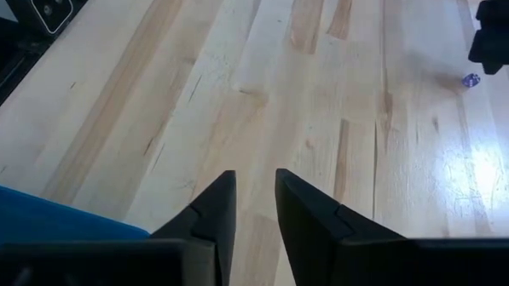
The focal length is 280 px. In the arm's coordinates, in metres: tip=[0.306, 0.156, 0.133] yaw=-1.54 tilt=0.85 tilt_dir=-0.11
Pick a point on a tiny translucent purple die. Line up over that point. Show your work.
Tiny translucent purple die: pixel (470, 81)
Spot straight below the gripper: (221, 236)
Offset right in the picture ≈ 0.350 m
Offset up in the picture ≈ 0.216 m
Picture right, in the arm's axes = (cos(yaw), sin(yaw)) = (cos(-1.54), sin(-1.54)) = (0.031, -1.000)
Picture up, in the arm's axes = (-sin(yaw), cos(yaw)) = (1.000, 0.031)
Move = offset right · picture right + offset up · picture up = 0.350 · (0.031, -1.000) + 0.216 · (1.000, 0.031) = (0.227, -0.343) m
Target = tip + move = (0.306, 0.156) + (0.227, -0.343) = (0.533, -0.187) m
Distance to move = √(0.227² + (-0.343)²) = 0.411 m
Already lined up (within 0.02 m)? 0.411 ≥ 0.02, so no
